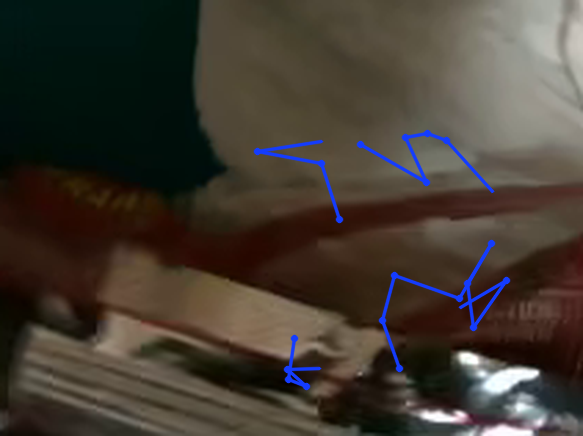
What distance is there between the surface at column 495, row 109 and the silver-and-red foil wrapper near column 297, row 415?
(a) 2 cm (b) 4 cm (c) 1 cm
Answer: (b) 4 cm
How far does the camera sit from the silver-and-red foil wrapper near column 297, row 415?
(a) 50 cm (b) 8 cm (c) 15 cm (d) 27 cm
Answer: (b) 8 cm
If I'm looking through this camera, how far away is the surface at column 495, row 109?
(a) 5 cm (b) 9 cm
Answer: (b) 9 cm
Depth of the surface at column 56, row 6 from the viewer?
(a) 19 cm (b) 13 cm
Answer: (b) 13 cm
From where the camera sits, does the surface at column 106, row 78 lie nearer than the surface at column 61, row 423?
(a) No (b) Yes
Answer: (a) No
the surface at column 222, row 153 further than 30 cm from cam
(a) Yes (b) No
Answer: (b) No
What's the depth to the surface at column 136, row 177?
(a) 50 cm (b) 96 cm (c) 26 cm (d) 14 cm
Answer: (d) 14 cm
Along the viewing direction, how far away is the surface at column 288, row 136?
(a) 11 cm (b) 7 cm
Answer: (a) 11 cm
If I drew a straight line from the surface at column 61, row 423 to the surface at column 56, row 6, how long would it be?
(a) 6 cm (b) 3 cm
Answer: (a) 6 cm
